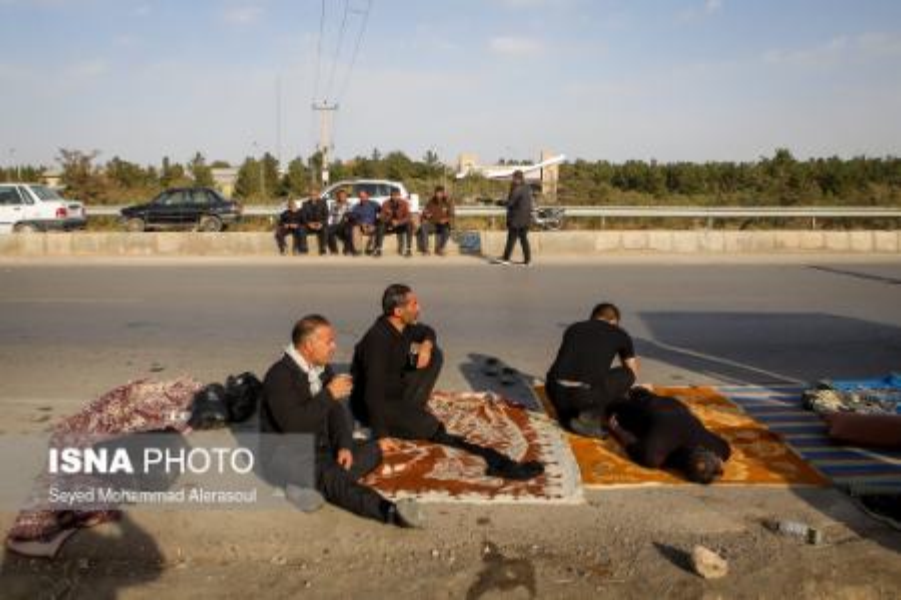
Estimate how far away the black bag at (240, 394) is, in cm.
646.9
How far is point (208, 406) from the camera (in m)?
6.238
